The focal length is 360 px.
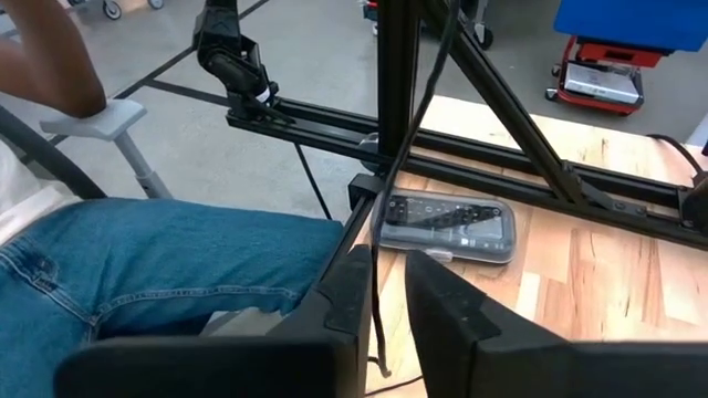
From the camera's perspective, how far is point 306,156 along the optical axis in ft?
5.183

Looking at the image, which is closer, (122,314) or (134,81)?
(122,314)

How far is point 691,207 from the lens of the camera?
38.3cm

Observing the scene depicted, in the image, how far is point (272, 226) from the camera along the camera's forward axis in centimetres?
55.2

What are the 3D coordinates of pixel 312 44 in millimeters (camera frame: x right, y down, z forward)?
(-273, -982, 2246)

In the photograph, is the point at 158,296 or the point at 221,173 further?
the point at 221,173

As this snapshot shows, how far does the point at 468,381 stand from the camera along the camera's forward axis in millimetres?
62

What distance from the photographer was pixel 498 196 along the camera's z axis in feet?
1.460

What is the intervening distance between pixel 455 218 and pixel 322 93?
1636 millimetres

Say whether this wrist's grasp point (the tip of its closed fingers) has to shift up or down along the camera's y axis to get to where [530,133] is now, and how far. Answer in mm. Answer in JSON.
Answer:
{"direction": "up", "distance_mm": 89}

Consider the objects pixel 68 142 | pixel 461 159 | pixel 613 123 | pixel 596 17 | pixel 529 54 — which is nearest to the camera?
pixel 461 159

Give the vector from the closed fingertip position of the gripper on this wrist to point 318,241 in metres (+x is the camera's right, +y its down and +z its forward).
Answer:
(-0.066, 0.041, 0.413)

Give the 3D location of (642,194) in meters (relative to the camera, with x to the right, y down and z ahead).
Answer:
(0.338, -0.008, 0.418)

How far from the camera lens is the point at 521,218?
16.77 inches

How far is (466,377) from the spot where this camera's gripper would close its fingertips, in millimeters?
49

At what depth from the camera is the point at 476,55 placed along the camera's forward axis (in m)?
0.338

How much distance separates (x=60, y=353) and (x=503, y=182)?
24.69 inches

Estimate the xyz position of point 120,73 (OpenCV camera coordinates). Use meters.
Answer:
(-1.442, -0.778, 2.167)

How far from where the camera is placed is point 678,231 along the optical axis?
38.3 cm

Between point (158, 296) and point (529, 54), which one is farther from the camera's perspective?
point (529, 54)

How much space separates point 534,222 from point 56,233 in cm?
71.6

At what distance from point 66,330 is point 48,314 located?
3.4 centimetres

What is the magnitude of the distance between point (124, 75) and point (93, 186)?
5.625 ft

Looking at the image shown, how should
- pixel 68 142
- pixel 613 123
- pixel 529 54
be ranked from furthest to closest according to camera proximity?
pixel 529 54 → pixel 68 142 → pixel 613 123

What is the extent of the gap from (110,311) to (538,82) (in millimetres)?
2024

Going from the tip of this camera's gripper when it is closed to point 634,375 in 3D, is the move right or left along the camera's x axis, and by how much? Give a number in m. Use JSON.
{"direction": "right", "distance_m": 0.018}

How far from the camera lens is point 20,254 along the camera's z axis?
527 mm
